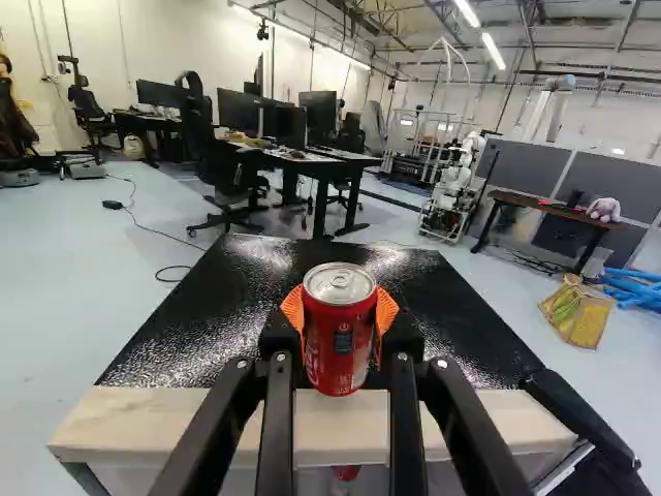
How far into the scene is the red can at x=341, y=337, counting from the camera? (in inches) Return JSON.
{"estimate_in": 7}
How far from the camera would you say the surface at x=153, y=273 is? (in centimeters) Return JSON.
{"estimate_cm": 160}
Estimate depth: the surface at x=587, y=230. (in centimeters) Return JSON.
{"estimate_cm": 249}
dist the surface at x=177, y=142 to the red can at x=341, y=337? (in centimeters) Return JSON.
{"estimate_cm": 584}
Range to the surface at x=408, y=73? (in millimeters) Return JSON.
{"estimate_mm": 6534}
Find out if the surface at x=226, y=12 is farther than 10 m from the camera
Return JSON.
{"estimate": false}
